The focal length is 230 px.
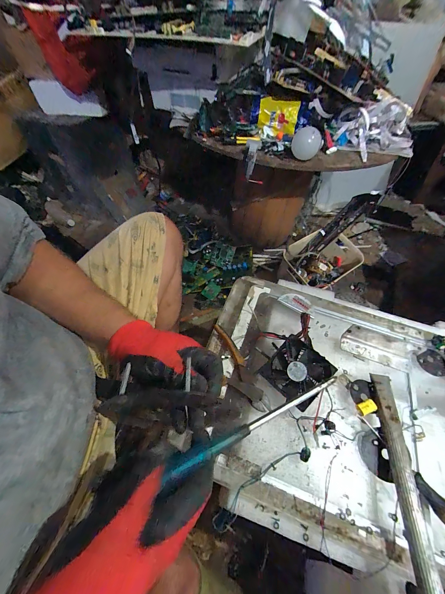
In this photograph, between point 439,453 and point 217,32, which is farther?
point 217,32

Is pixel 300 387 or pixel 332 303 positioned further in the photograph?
pixel 332 303

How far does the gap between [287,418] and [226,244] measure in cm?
68.4

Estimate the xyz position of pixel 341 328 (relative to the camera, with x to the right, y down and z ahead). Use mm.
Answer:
(261, 69, 510)

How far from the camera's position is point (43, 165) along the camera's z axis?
103.1 cm

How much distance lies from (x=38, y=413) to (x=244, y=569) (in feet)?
1.918

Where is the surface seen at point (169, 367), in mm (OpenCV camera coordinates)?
(-62, 83, 274)

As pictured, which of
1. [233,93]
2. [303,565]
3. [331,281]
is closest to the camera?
[303,565]

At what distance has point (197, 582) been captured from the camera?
1.401 feet

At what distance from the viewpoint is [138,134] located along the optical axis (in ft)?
3.316

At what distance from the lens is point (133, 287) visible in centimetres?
41.9

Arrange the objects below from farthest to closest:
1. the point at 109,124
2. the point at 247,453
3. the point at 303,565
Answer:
1. the point at 109,124
2. the point at 303,565
3. the point at 247,453

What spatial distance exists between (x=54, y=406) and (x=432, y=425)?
567 millimetres

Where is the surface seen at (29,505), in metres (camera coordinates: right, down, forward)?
(-0.167, 0.180, 0.201)

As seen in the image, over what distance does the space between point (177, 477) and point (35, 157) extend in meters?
1.369

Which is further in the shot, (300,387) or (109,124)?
(109,124)

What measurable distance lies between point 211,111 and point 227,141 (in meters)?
0.102

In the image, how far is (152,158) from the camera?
50.25 inches

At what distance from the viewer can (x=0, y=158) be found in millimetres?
1023

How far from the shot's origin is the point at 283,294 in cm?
54.7

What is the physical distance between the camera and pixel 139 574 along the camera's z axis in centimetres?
15.3

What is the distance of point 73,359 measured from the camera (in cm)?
28.2

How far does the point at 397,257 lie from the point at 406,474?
1050 millimetres
